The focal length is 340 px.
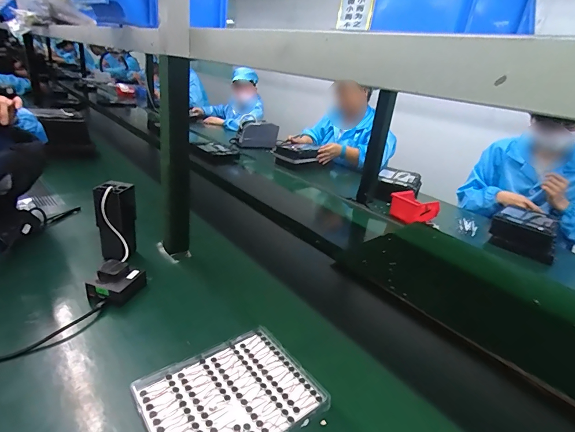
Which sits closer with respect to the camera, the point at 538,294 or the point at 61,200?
the point at 538,294

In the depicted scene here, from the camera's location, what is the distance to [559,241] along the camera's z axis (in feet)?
3.94

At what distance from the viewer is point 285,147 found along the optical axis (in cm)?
152.5

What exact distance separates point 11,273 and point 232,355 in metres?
0.43

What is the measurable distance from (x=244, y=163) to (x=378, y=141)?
0.76 metres

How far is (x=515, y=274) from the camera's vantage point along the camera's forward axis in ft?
2.74

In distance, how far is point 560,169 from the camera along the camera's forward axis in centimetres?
114.9

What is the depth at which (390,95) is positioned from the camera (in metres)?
1.02

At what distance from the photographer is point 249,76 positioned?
2.13 metres

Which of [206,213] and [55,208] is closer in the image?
[55,208]

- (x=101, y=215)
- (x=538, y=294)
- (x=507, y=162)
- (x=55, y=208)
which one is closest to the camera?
(x=101, y=215)

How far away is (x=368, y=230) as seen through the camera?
118.7 cm

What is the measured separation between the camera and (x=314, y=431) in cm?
43.3

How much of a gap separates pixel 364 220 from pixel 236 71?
4.671ft

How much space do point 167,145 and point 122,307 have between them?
30.3 centimetres

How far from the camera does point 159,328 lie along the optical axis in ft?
1.85

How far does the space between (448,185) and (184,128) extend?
198.1 cm

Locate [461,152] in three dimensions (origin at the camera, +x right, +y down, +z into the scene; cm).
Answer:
(105.8, -38.5, 208.2)

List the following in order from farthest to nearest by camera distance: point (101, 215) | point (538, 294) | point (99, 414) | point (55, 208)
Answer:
1. point (55, 208)
2. point (538, 294)
3. point (101, 215)
4. point (99, 414)

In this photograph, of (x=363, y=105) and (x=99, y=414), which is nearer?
(x=99, y=414)

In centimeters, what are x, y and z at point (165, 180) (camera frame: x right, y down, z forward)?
(-25.8, -7.5, 72.0)

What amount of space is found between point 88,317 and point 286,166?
1.09m

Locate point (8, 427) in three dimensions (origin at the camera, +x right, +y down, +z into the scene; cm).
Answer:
(-32.0, 24.1, 39.2)
